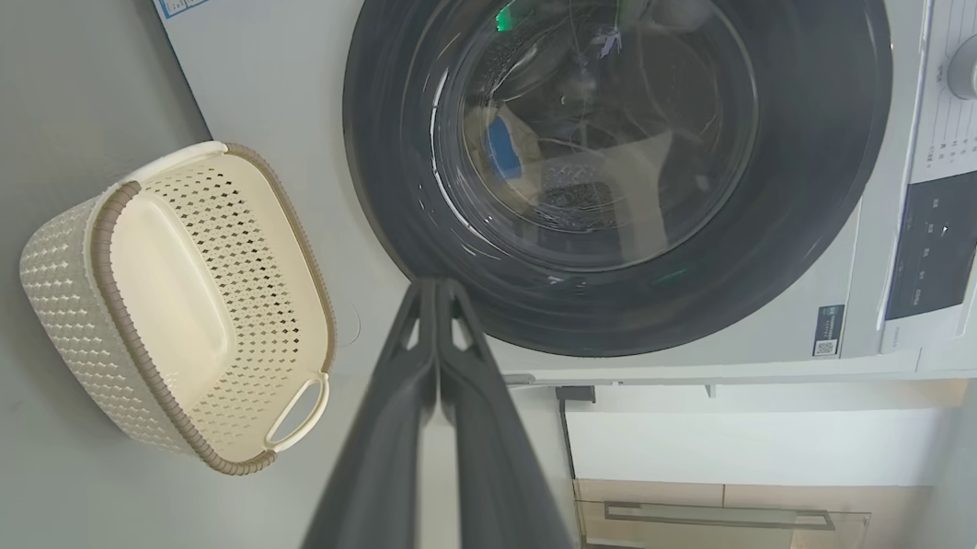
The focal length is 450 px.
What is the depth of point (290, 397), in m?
0.450
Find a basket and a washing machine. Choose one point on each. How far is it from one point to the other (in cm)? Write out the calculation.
Basket: at (172, 280), depth: about 50.8 cm
Washing machine: at (736, 78), depth: about 37.4 cm
Difference in the image plane: about 58.5 cm
Depth difference = 50.8 - 37.4 = 13.4 cm
Straight-line distance = sqrt(difference in the image plane^2 + depth difference^2) = sqrt(58.5^2 + 13.4^2) = 60.0 cm
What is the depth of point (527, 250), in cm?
48.7
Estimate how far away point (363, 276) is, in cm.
57.6
